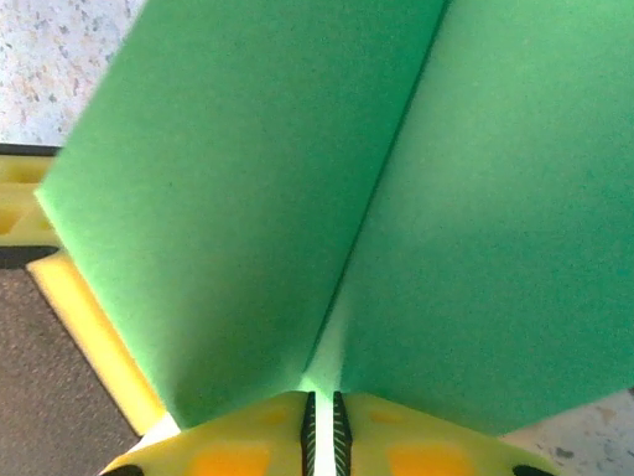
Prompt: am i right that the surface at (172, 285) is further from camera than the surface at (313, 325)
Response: No

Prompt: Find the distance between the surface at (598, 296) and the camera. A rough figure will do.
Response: Around 66 mm

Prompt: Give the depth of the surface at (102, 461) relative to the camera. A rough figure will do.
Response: Around 78 mm

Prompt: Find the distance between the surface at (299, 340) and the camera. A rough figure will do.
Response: Around 94 mm

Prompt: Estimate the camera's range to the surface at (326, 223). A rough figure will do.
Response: Around 80 mm

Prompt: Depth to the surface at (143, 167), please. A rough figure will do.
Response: Around 60 mm

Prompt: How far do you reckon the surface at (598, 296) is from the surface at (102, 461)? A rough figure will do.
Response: Around 79 mm

